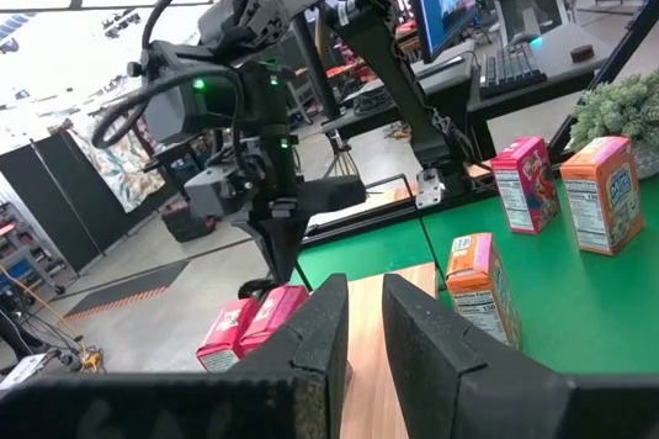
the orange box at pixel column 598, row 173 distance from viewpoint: 44 centimeters.
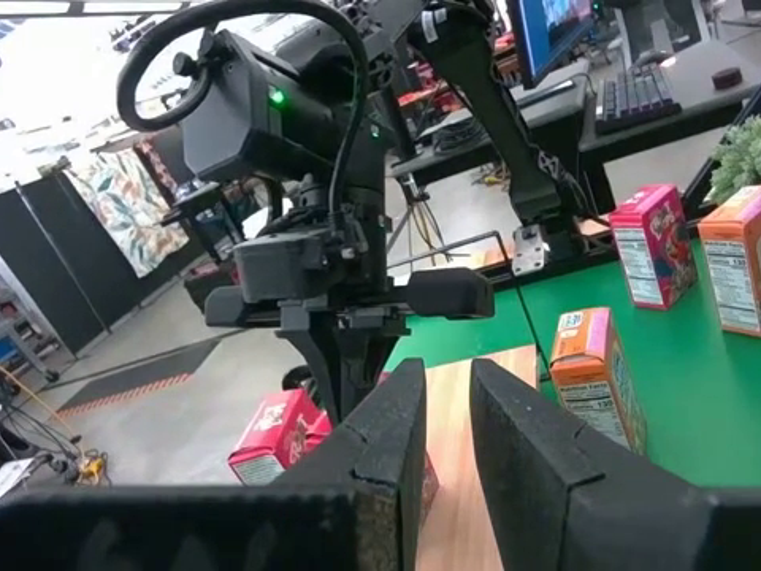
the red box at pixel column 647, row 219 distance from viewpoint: 54 centimeters.
